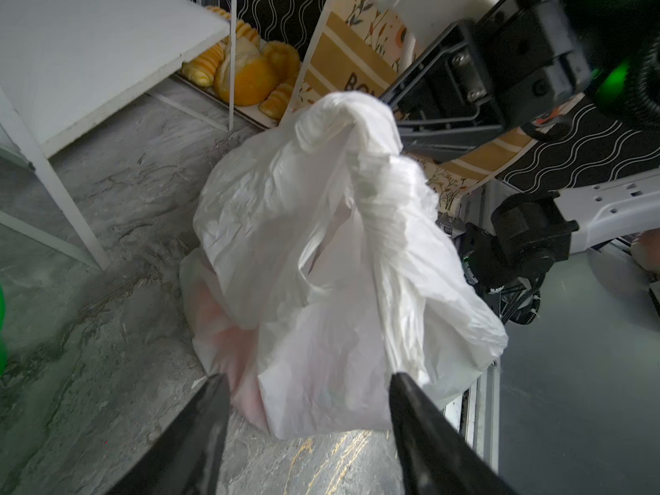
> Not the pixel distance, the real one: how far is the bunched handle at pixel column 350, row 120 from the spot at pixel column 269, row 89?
0.488 m.
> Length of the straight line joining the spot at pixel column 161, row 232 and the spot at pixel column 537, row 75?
0.386 m.
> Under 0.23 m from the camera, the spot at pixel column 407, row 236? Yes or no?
Yes.
